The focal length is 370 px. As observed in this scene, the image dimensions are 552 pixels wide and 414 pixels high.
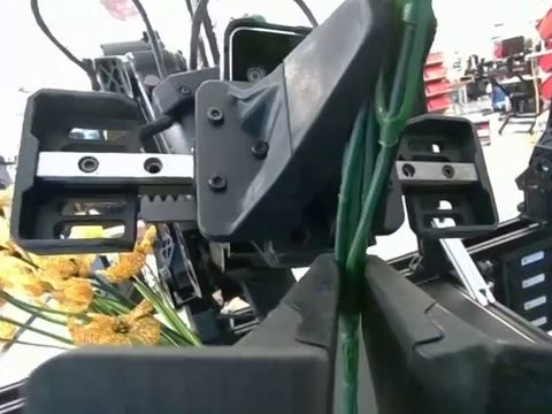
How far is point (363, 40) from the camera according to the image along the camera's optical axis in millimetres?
72

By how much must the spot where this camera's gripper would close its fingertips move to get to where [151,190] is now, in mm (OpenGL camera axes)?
(-66, 26, -32)

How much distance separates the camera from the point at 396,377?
64mm

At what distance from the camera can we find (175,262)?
0.535 m

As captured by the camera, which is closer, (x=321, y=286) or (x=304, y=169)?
(x=321, y=286)

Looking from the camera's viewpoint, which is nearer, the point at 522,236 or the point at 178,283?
the point at 178,283

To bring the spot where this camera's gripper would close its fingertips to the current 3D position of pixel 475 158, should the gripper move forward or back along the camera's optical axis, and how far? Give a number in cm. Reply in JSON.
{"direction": "forward", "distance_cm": 4.8}

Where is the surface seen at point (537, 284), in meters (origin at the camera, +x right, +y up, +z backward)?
(0.466, -0.139, -0.614)

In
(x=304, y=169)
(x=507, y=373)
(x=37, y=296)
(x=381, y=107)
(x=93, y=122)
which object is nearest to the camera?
(x=507, y=373)

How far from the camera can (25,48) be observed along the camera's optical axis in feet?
13.707

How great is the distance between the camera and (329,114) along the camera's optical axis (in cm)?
9.0

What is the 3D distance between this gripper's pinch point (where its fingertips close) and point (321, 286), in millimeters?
29

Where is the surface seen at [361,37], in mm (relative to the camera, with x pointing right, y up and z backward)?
(17, 34, -73)

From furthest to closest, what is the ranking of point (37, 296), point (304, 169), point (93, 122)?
point (37, 296), point (93, 122), point (304, 169)

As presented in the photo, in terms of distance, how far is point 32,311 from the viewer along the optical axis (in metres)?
0.201

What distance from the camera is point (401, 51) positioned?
0.237 ft

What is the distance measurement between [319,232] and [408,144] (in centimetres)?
5.7

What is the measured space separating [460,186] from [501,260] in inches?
21.82

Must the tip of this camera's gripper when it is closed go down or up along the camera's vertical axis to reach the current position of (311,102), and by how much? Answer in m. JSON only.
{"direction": "up", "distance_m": 0.046}

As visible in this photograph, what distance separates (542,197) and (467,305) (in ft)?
0.959

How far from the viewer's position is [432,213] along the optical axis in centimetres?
15.1

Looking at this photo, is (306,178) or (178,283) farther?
(178,283)

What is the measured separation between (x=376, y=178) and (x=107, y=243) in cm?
9.6

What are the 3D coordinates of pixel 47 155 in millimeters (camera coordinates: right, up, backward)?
(-74, 17, -130)

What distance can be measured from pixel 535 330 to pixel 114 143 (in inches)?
18.86

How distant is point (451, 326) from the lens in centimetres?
6.2

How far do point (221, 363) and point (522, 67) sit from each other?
4692 millimetres
